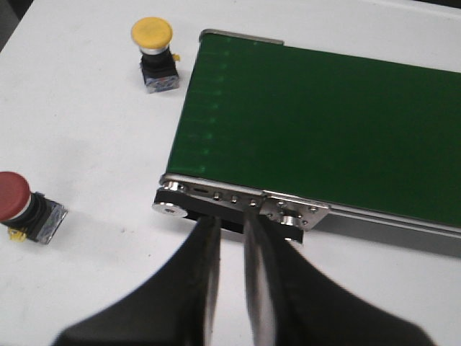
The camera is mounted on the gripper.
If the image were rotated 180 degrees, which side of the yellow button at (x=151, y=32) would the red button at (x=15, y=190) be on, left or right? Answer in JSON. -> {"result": "right"}
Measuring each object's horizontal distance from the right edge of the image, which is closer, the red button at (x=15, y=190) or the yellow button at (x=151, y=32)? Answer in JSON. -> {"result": "the yellow button"}
